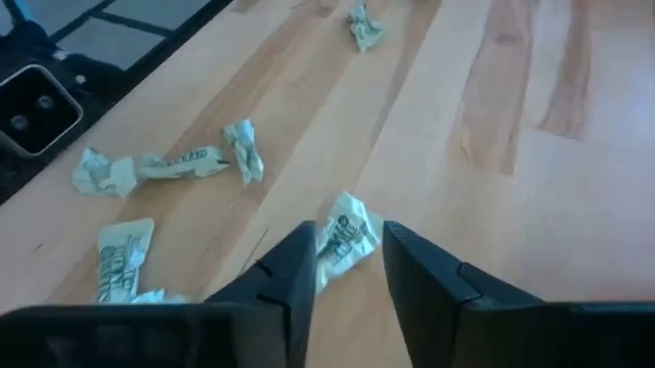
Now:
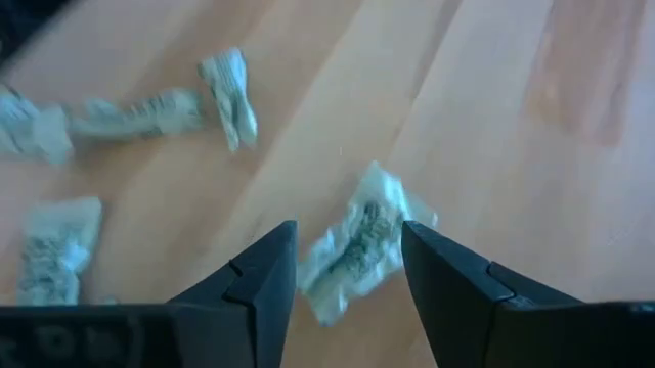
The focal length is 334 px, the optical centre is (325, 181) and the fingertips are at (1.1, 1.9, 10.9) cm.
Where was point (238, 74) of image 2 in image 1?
[250, 134]
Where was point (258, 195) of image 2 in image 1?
[264, 214]
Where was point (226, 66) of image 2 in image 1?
[242, 129]
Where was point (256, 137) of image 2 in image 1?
[262, 175]
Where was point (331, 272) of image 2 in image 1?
[317, 260]
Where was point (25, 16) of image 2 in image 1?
[95, 99]
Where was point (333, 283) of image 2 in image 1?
[318, 267]
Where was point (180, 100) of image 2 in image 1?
[210, 152]
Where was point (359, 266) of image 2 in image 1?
[335, 256]
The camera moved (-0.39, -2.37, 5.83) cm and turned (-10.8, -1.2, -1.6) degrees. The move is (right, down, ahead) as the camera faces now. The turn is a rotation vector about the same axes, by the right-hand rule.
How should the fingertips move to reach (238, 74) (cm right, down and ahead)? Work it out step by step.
Same point in image 1: (250, 134)
Lens distortion: small
With the camera's turn undone = (250, 134) rotated by (10.8, 1.2, 1.6) degrees = (256, 65)
Shift in x = 256 - 238 = 18 px
Pixels from centre = 256 - 325 = -69 px
Depth = (focal length * move right - pixels from centre * move ahead) / shift = (334 * (-0.39) - (-69) * 5.83) / 18 = (-130.26 - (-402.27)) / 18 = 272.01 / 18 = 15.1 cm
Right of the camera = (x - centre x) * depth / focal length = (238 - 325) * 15.1 / 334 = -3.9 cm
Down from the camera = (y - centre y) * depth / focal length = (74 - 181) * 15.1 / 334 = -4.8 cm
From the fingertips = (right, down, depth) - fingertips = (-3.9, -4.8, 15.1) - (1.1, 1.9, 10.9) = (-5.0, -6.7, 4.2) cm
Between the fingers? no
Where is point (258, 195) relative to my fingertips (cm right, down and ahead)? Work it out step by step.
Same point in image 1: (264, 214)
Lens distortion: small
With the camera's turn undone = (264, 214) rotated by (10.8, 1.2, 1.6) degrees = (271, 149)
Shift in y = 149 - 195 = -46 px
Pixels from centre = 149 - 181 = -32 px
Depth = (focal length * move down - pixels from centre * move ahead) / shift = (334 * (-2.37) - (-32) * 5.83) / (-46) = (-791.58 - (-186.56)) / (-46) = -605.02 / (-46) = 13.2 cm
Right of the camera = (x - centre x) * depth / focal length = (258 - 325) * 13.2 / 334 = -2.6 cm
Down from the camera = (y - centre y) * depth / focal length = (195 - 181) * 13.2 / 334 = 0.6 cm
From the fingertips = (right, down, depth) - fingertips = (-2.6, 0.6, 13.2) - (1.1, 1.9, 10.9) = (-3.7, -1.3, 2.3) cm
Between the fingers? no
